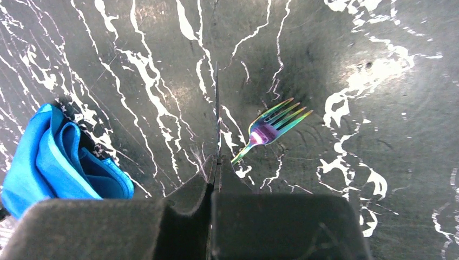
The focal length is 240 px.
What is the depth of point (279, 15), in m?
0.15
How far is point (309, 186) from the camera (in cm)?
21.0
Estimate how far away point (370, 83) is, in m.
0.15
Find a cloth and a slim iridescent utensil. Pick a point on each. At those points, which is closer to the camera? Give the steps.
Cloth: pixel (56, 170), depth ≈ 26.3 cm
Slim iridescent utensil: pixel (270, 127), depth ≈ 18.9 cm
Depths: 18.9 < 26.3
Closer: slim iridescent utensil
